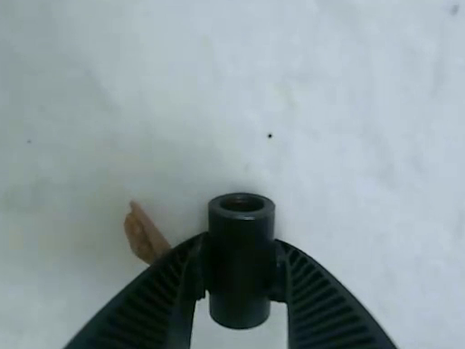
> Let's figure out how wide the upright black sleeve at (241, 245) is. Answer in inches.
~0.7in
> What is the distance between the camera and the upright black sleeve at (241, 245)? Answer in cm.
~10.6cm
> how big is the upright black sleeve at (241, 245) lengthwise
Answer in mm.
~39mm
